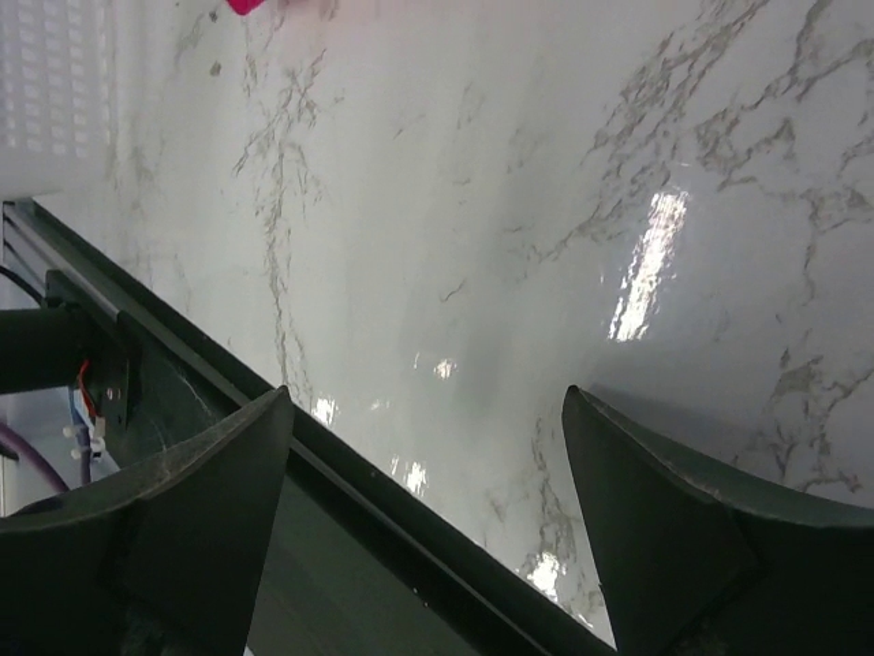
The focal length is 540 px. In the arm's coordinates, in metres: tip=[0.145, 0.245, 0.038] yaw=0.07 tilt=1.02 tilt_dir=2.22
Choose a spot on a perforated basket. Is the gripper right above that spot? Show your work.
Perforated basket: pixel (52, 40)
Where the gripper would land: (491, 388)
Error right in the image: about -0.305 m
Error up in the image: about 0.191 m
Image right, in the arm's axes = (cos(yaw), sin(yaw)) = (cos(0.07), sin(0.07)) = (0.998, 0.070)
Image up, in the arm's axes = (-sin(yaw), cos(yaw)) = (-0.070, 0.998)
Move = error right * image right + error up * image up = -0.305 * (0.998, 0.070) + 0.191 * (-0.070, 0.998) = (-0.318, 0.169) m
New position = tip + move = (0.145, 0.245) + (-0.318, 0.169) = (-0.173, 0.414) m
Distance to move = sqrt((-0.318)^2 + 0.169^2) = 0.360 m
Lined up (within 0.02 m)? 0.360 >= 0.02, so no
